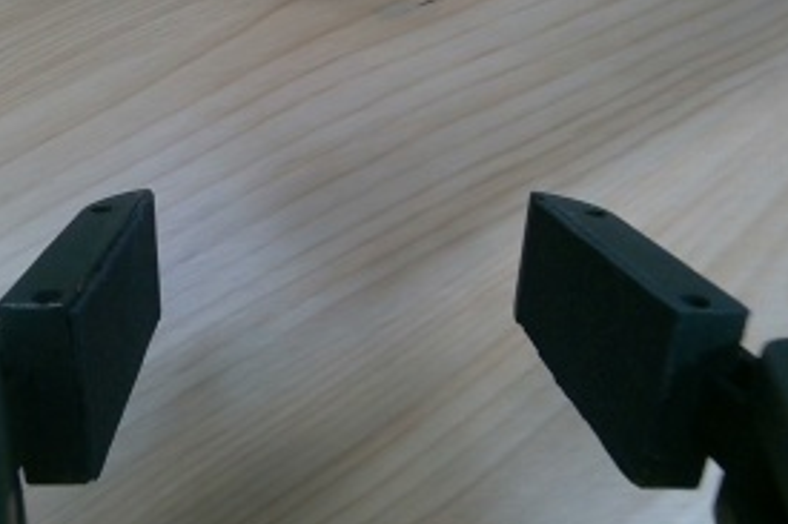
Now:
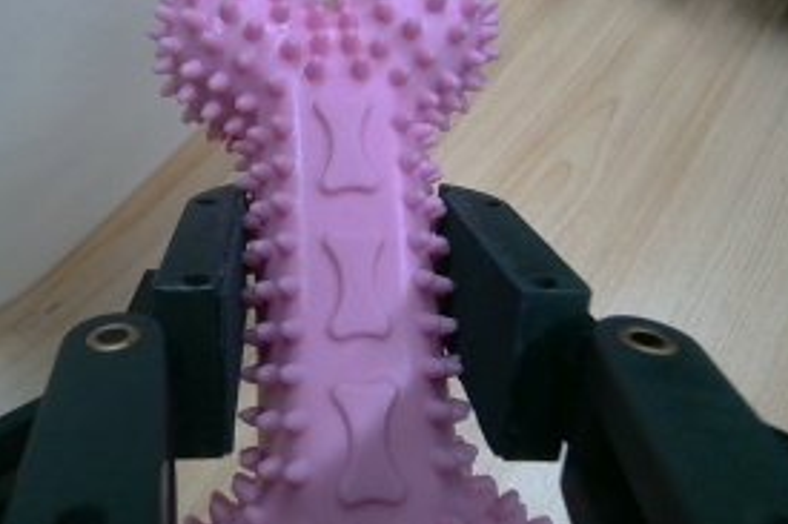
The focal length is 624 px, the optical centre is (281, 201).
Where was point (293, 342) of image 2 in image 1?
out of view
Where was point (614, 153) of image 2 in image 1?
out of view
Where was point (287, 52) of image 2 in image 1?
out of view
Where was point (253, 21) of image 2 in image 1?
out of view
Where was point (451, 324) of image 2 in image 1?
moved
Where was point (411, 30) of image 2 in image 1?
out of view
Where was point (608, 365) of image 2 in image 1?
on the gripper
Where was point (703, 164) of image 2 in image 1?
out of view
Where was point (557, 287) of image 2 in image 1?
on the gripper
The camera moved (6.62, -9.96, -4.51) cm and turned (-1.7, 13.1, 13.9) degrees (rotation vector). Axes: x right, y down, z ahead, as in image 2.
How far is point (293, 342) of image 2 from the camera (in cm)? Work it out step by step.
In image 1: out of view, so can't triangulate
Depth by eye ≈ 8.3 cm
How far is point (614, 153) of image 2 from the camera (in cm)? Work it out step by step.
In image 1: out of view, so can't triangulate
Depth by eye ≈ 27.6 cm
